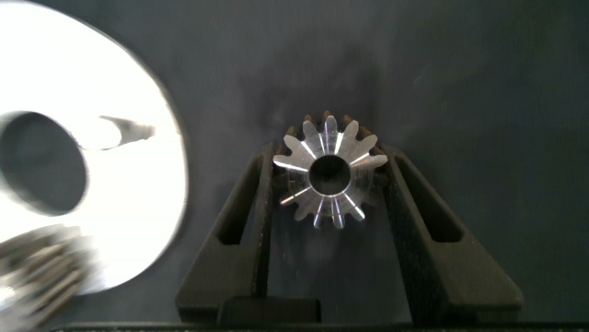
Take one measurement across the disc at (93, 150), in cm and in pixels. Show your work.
Real size: about 12.6 cm
Opposite edges: (93, 29), (93, 291)
Size in pixels = 291 - 29 = 262 px
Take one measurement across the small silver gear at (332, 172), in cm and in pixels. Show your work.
Real size: about 3.2 cm
Opposite edges: (290, 155), (370, 188)
Size in pixels = sqrt((370 - 290)^2 + (188 - 155)^2) = 87 px
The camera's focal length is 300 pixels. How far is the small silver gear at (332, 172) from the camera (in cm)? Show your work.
Depth = focal length * real size / size in pixels = 300 * 3.2 / 87 = 11.0 cm
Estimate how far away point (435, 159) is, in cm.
13.5
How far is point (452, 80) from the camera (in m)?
0.13
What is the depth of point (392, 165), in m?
0.10
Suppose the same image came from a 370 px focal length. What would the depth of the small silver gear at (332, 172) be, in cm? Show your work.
Depth = focal length * real size / size in pixels = 370 * 3.2 / 87 = 13.6 cm
